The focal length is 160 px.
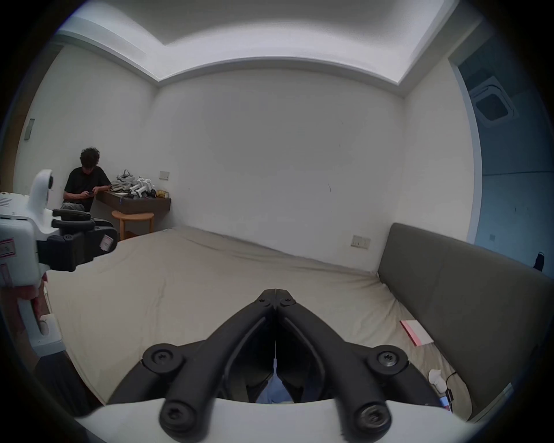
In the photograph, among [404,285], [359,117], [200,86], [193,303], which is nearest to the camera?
[193,303]

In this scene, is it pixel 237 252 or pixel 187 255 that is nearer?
pixel 187 255

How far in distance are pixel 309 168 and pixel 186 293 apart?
50.16 inches

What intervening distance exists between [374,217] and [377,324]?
3.139 ft

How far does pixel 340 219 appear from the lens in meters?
1.360

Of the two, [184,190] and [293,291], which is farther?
[184,190]

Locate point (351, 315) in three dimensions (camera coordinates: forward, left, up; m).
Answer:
(0.691, -0.378, -0.478)

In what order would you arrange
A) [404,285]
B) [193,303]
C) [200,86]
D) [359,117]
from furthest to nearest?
[200,86] > [359,117] > [404,285] > [193,303]

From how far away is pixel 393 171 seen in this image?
121.6cm

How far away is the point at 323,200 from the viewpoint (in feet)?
4.481

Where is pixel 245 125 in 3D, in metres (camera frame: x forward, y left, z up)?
(1.387, 0.303, 0.928)

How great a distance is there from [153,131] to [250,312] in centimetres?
256.2

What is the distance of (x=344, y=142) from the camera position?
1270 millimetres

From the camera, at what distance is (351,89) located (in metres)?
1.173

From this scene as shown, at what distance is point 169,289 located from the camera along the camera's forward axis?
60.2cm

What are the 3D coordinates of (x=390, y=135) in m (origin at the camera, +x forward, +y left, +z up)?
(1.174, -1.081, 0.822)

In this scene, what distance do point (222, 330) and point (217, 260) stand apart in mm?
1052

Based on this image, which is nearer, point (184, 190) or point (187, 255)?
point (187, 255)

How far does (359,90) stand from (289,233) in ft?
5.318

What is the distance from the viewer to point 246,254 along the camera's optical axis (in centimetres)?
124.1

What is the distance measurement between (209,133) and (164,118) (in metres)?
0.893

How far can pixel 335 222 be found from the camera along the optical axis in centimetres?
137.1

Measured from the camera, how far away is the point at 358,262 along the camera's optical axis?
1.372 metres
